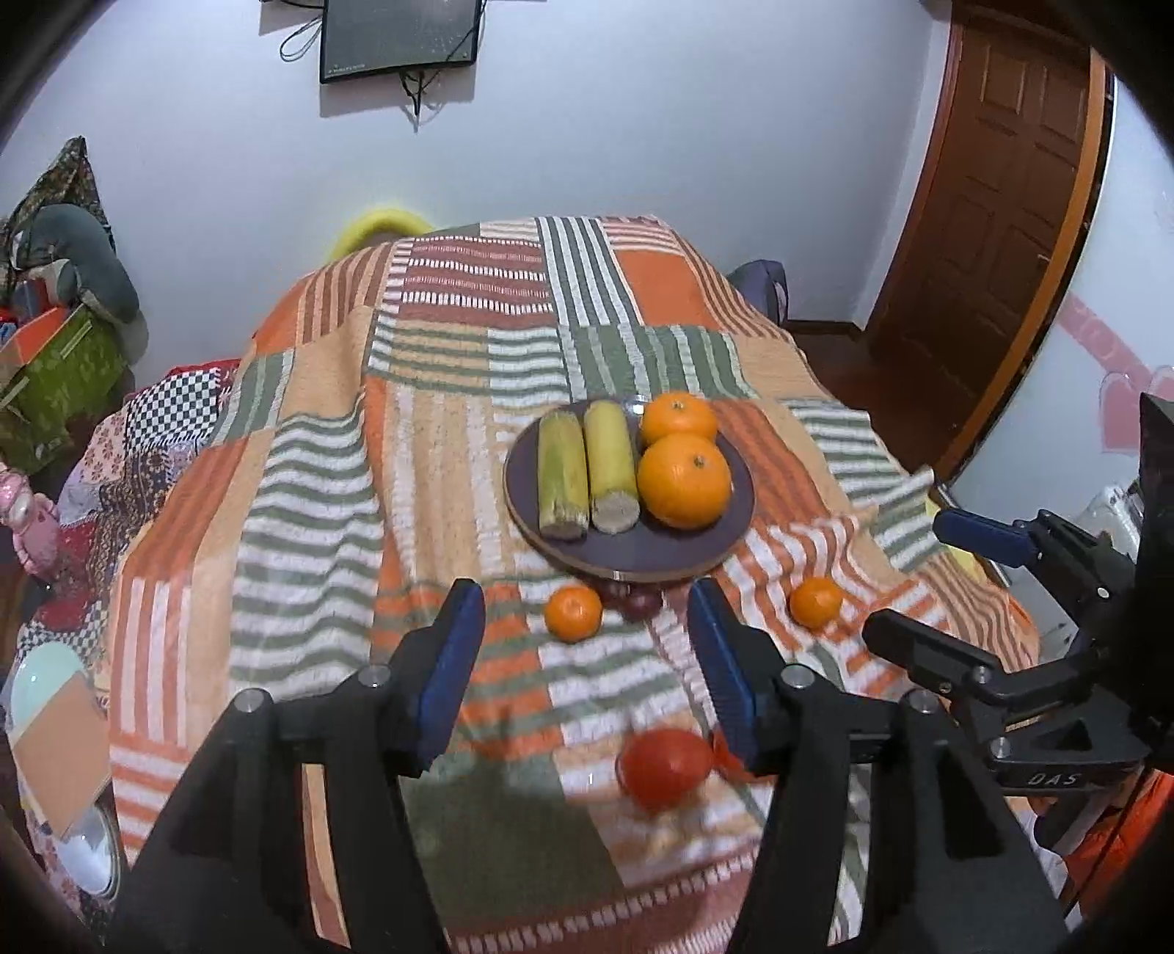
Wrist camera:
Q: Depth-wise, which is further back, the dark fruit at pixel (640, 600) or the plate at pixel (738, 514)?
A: the plate
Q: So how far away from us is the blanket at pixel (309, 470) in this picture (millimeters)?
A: 317 mm
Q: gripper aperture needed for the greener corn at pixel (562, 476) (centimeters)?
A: 3.4 cm
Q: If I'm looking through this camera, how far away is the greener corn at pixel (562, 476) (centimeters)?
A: 30.2 cm
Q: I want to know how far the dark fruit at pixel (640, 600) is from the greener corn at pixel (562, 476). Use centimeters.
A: 9.6 cm
